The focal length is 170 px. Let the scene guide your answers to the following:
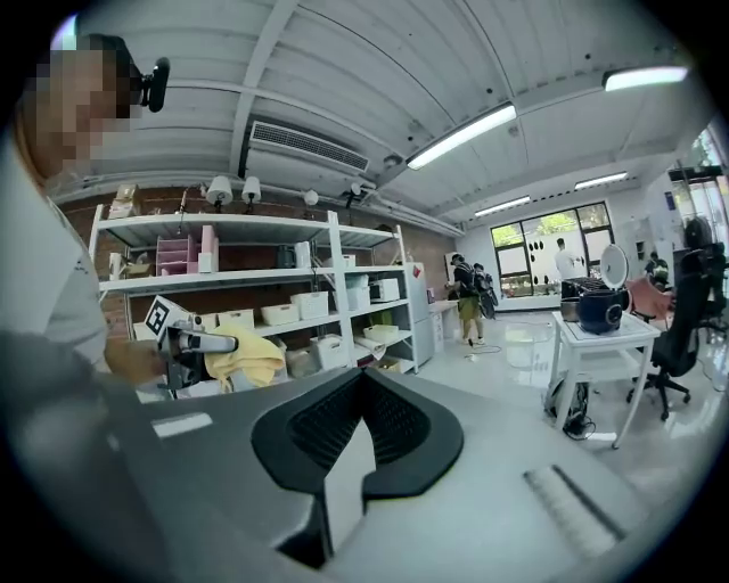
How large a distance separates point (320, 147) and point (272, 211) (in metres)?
0.95

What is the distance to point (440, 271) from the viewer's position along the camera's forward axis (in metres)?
4.28

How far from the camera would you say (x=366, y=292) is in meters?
1.85

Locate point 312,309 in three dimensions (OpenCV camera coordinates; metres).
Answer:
(-0.439, 0.215, 1.393)

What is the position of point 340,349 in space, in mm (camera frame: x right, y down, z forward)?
(-214, 553, 1391)

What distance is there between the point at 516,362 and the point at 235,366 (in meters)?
2.84

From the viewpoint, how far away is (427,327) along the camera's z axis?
98.56 inches

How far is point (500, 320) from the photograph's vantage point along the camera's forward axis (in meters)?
3.65

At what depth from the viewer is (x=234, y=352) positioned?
23.2 cm

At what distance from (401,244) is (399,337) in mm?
1178

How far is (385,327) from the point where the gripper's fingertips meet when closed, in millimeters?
1980

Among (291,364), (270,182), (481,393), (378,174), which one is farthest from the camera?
(378,174)

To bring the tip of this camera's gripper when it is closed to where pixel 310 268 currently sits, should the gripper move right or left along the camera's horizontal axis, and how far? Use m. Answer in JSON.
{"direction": "left", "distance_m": 0.460}

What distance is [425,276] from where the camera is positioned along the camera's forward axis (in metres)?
3.80

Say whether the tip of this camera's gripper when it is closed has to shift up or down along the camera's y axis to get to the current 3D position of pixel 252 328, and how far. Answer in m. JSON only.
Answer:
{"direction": "down", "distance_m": 0.276}

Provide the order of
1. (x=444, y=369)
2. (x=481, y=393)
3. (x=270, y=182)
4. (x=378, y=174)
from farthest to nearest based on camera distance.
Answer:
(x=378, y=174)
(x=444, y=369)
(x=270, y=182)
(x=481, y=393)

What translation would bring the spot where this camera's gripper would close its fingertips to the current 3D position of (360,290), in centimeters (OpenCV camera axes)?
(-4.4, 2.5, 166.7)

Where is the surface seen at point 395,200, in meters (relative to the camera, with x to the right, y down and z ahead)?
(0.620, -1.687, 3.309)

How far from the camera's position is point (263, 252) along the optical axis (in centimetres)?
174.1

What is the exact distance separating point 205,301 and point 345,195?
2.16 metres

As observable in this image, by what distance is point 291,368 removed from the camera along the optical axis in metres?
1.19

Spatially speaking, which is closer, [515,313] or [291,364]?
[291,364]

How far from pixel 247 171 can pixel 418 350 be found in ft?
9.88

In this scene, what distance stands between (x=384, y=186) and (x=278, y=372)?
8.724 ft

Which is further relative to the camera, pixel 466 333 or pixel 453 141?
pixel 466 333

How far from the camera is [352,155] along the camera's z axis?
1.64 meters

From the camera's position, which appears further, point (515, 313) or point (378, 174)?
point (515, 313)
